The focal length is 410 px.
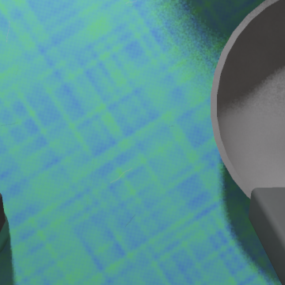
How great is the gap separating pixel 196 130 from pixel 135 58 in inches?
1.94

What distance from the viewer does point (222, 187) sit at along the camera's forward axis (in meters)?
0.218

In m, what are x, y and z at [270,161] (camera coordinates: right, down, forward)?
(0.066, 0.010, 0.214)

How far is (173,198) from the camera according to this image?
0.708ft

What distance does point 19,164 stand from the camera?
210 mm

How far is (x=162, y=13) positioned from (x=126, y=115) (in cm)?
5.6

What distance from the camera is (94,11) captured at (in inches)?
8.38

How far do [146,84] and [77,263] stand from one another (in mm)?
99

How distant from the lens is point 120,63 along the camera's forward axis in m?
0.214

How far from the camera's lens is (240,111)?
0.693 feet

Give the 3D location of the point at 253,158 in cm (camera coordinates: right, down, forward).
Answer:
(5.7, 0.8, 21.0)

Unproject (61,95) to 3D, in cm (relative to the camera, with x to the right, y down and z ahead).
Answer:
(-4.2, -2.4, 21.2)

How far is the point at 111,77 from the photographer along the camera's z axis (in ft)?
0.700

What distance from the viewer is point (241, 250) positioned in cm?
21.9

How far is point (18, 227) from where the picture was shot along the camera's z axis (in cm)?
21.0
